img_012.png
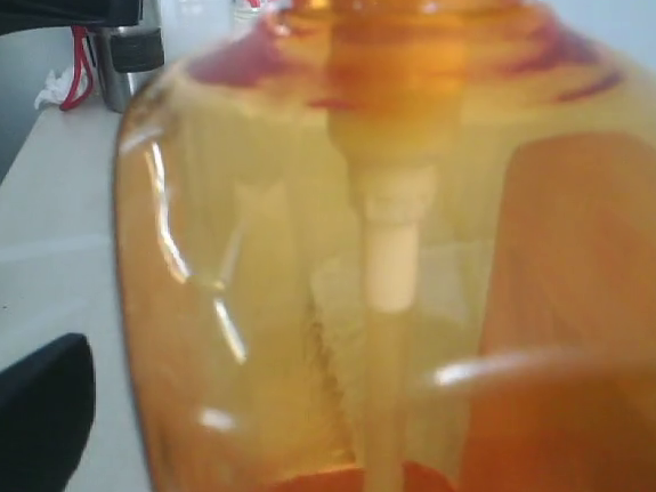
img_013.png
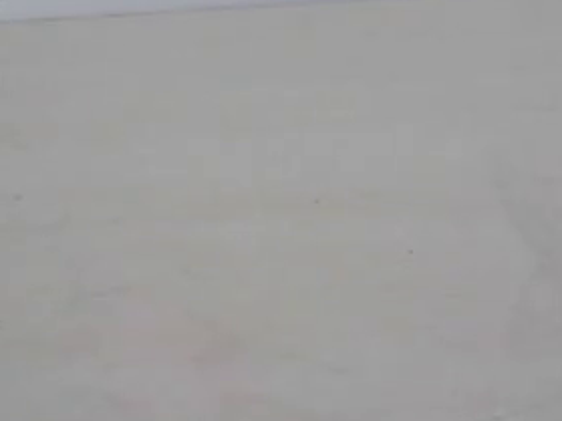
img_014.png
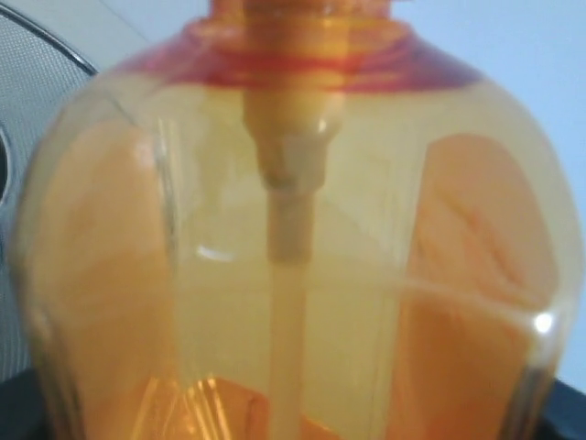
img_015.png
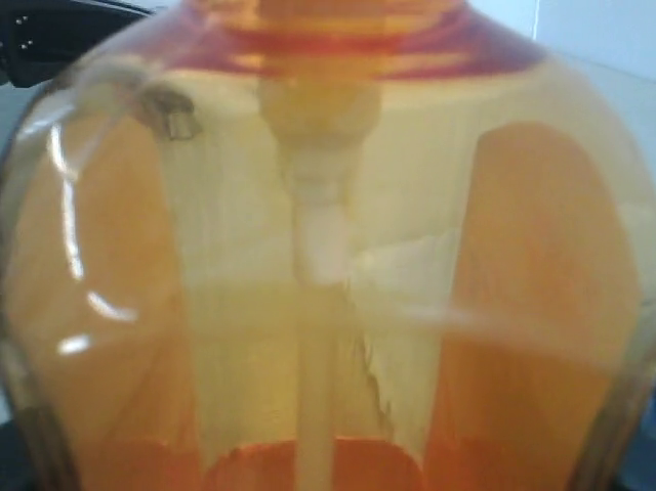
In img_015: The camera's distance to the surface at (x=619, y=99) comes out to 64 centimetres.
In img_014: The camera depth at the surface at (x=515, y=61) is 39 centimetres.
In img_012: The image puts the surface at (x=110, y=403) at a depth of 30 centimetres.
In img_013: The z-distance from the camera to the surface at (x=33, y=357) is 39 centimetres.
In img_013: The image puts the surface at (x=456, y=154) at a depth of 51 centimetres.
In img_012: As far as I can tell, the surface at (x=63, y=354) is 11 centimetres from the camera.
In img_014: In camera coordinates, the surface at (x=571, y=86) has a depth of 39 centimetres.
